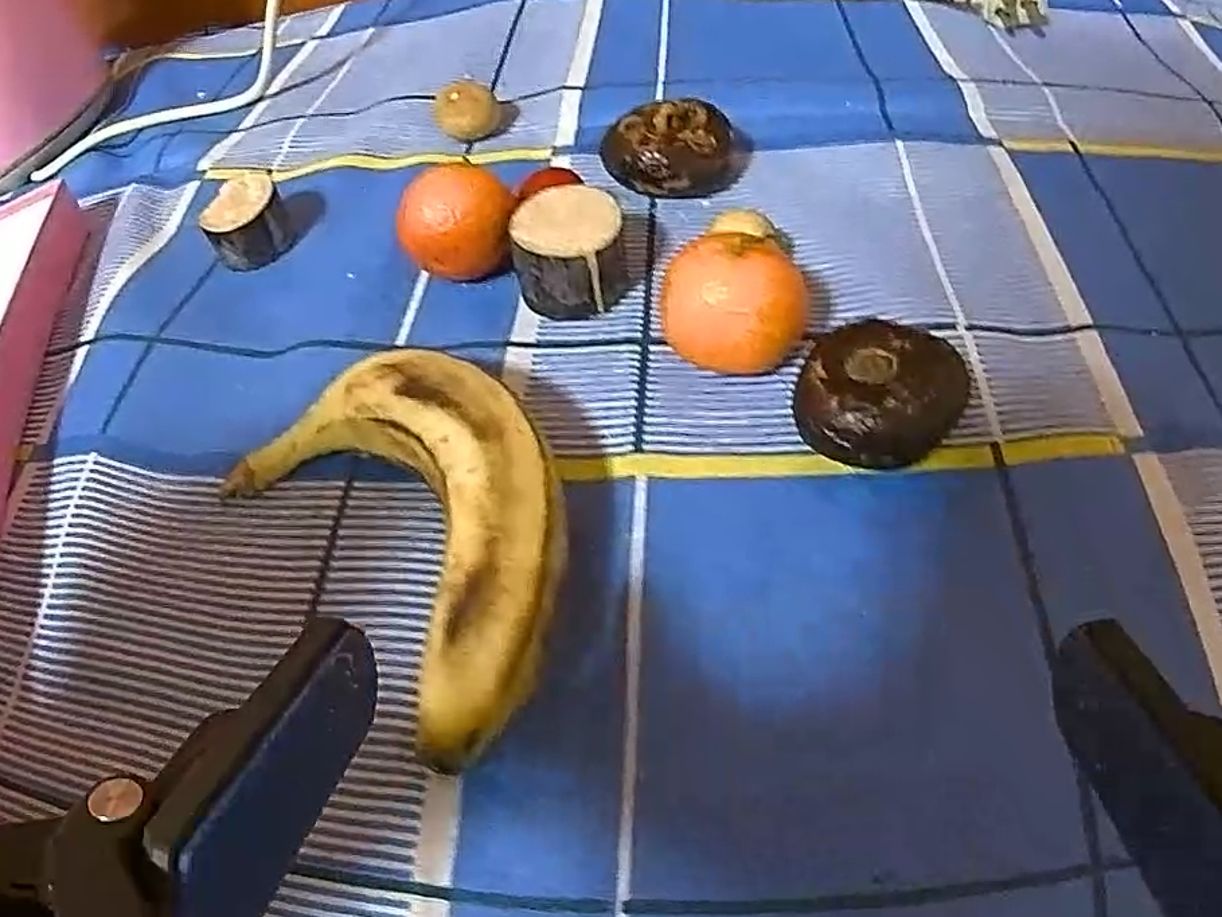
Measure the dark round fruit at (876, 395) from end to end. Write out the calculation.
True span ~ 4.0 cm
Edges: (800, 372), (957, 419)
Span in the image = sqrt((957 - 800)**2 + (419 - 372)**2) = 164 px
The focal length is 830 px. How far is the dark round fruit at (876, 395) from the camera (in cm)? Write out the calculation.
Depth = focal length * true span / span in the image = 830 * 4.0 / 164 = 20.2 cm
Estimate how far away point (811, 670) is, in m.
0.17
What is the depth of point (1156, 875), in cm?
6.9
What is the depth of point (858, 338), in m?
0.21
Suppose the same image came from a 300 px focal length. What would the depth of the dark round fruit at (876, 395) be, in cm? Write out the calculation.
Depth = focal length * true span / span in the image = 300 * 4.0 / 164 = 7.3 cm
